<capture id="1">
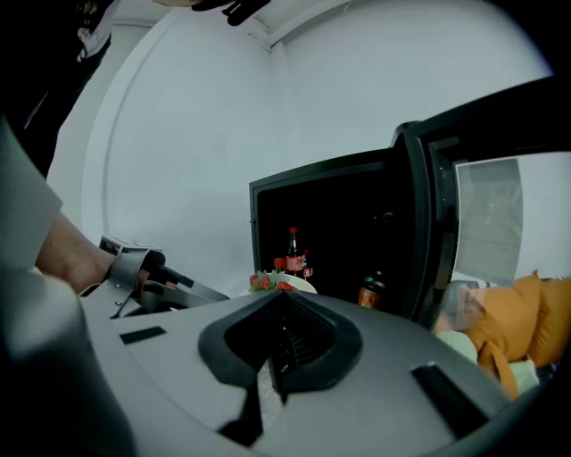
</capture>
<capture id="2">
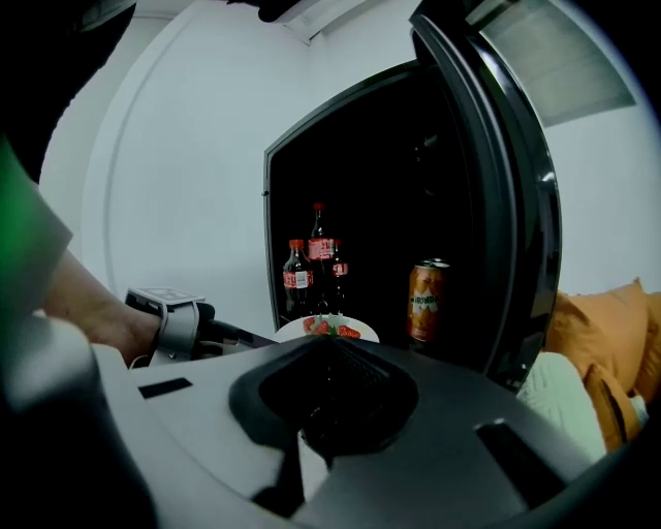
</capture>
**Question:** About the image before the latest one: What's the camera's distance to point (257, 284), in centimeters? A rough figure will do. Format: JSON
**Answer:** {"estimate_cm": 18}

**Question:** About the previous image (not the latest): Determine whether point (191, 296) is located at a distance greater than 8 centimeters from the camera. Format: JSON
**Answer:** {"estimate": true}

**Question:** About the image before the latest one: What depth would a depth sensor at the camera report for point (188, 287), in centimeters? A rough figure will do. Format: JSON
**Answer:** {"estimate_cm": 11}

